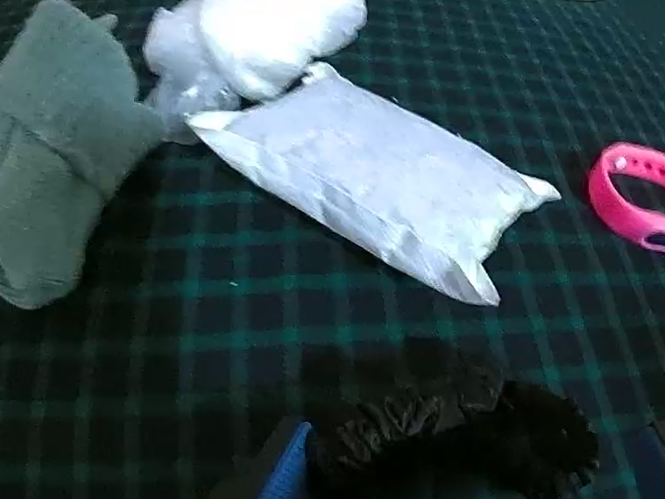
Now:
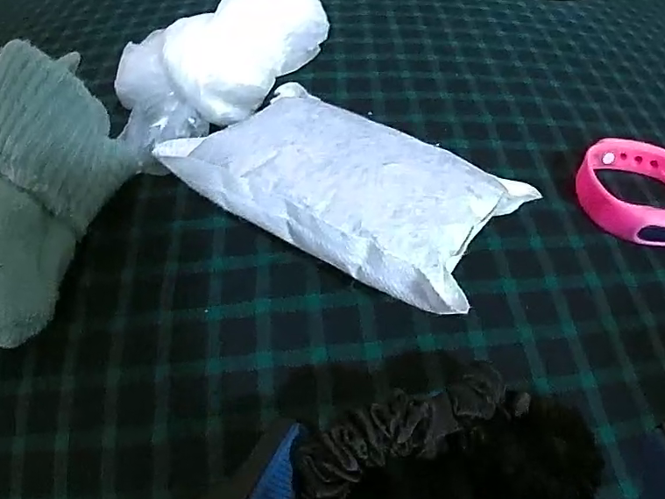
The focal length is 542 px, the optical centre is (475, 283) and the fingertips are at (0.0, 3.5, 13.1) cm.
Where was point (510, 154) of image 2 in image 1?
[528, 151]
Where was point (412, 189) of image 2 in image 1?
[447, 182]
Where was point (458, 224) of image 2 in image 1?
[489, 218]
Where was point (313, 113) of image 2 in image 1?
[348, 97]
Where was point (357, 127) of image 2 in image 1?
[392, 115]
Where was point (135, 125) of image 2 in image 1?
[164, 92]
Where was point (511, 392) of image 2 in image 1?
[512, 384]
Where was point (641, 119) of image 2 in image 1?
[651, 126]
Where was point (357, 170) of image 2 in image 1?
[395, 159]
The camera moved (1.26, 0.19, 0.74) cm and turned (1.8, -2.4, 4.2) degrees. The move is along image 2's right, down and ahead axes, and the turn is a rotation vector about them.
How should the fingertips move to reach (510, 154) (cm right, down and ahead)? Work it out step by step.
Same point in image 1: (528, 151)
Lens distortion: small
With the camera's turn undone = (528, 151) rotated by (-1.8, 2.4, -4.2) degrees = (541, 164)
Disparity in x = 541 - 510 = 31 px
Pixels from centre = 541 - 475 = 66 px
Depth = (focal length × move right - pixels from centre × move ahead) / disparity = (542 × 1.26 - 66 × 0.74) / 31 = (682.92 - 48.84) / 31 = 634.08 / 31 = 20.5 cm
Right of the camera = (x - centre x) × depth / focal length = (510 - 475) × 20.5 / 542 = 1.3 cm
Down from the camera = (y - centre y) × depth / focal length = (154 - 283) × 20.5 / 542 = -4.9 cm
From the fingertips = (right, down, depth) - fingertips = (1.3, -4.9, 20.5) - (0.0, 3.5, 13.1) = (1.3, -8.4, 7.4) cm
If I closed now, would that point be between the fingertips? no
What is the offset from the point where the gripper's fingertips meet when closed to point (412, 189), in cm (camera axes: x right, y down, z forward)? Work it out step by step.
Same point in image 1: (447, 182)
Lens distortion: small
With the camera's turn undone = (447, 182) rotated by (-1.8, 2.4, -4.2) degrees = (463, 201)
Disparity in x = 463 - 412 = 51 px
Pixels from centre = 463 - 475 = -12 px
Depth = (focal length × move right - pixels from centre × move ahead) / disparity = (542 × 1.26 - (-12) × 0.74) / 51 = (682.92 - (-8.88)) / 51 = 691.8 / 51 = 13.6 cm
Right of the camera = (x - centre x) × depth / focal length = (412 - 475) × 13.6 / 542 = -1.6 cm
Down from the camera = (y - centre y) × depth / focal length = (189 - 283) × 13.6 / 542 = -2.4 cm
From the fingertips = (right, down, depth) - fingertips = (-1.6, -2.4, 13.6) - (0.0, 3.5, 13.1) = (-1.6, -5.9, 0.5) cm
If I closed now, would that point be between the fingertips? no
